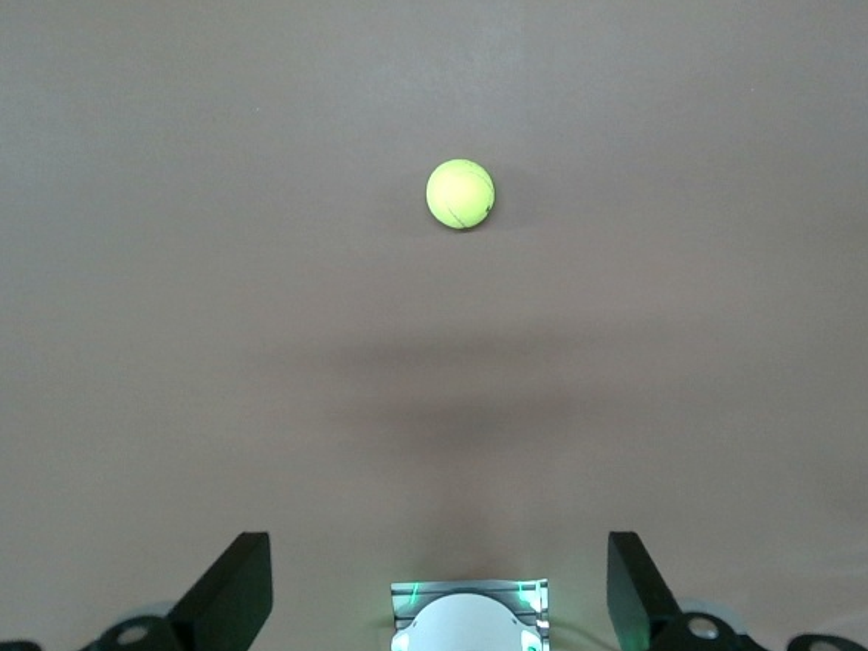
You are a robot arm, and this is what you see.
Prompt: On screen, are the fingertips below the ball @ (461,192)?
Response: Yes.

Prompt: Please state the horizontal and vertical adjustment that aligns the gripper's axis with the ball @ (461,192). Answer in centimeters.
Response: Left 0.5 cm and up 15.3 cm.

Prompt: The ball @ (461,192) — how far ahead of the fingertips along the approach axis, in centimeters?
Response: 38.7 cm.

